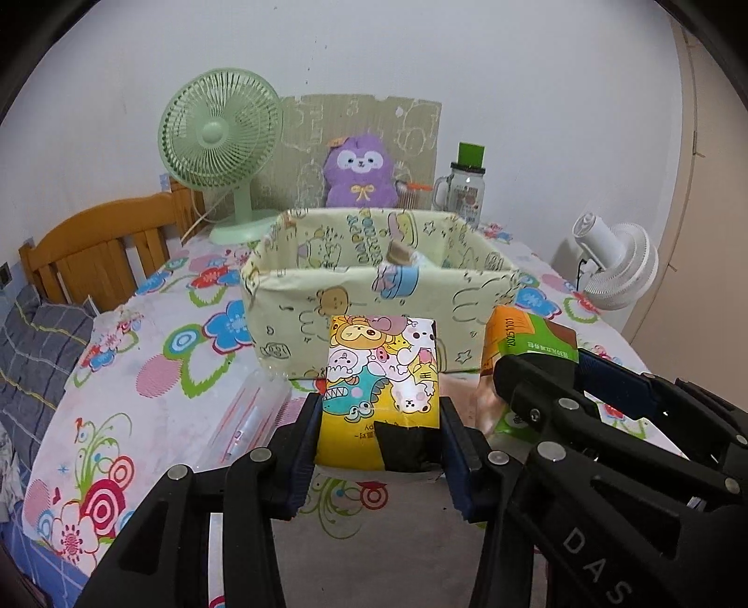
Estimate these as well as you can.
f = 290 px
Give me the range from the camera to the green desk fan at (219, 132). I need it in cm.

30.5 cm, roughly.

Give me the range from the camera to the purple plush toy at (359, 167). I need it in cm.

49.1 cm, roughly.

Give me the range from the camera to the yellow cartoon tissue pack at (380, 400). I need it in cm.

10.5 cm, roughly.

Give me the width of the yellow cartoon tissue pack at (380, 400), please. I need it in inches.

1.7 in

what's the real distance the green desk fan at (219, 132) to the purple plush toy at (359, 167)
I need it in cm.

It comes to 27.3 cm.

